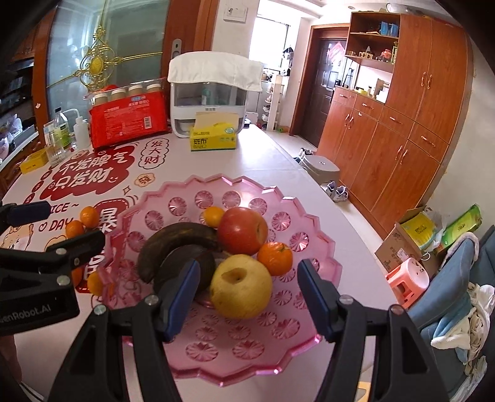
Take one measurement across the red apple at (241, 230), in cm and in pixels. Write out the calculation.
Real size ~ 6.7 cm
Edges: (217, 229), (268, 232)
Size in pixels = sqrt((268 - 217)**2 + (232 - 229)**2) = 51 px
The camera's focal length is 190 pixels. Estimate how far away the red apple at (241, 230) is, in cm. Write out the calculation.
Distance from the camera = focal length * real size / size in pixels = 190 * 6.7 / 51 = 25.0 cm
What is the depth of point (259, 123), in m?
3.122
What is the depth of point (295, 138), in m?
2.982
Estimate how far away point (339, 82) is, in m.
2.001
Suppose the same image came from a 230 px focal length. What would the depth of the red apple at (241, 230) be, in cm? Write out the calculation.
Distance from the camera = focal length * real size / size in pixels = 230 * 6.7 / 51 = 30.2 cm
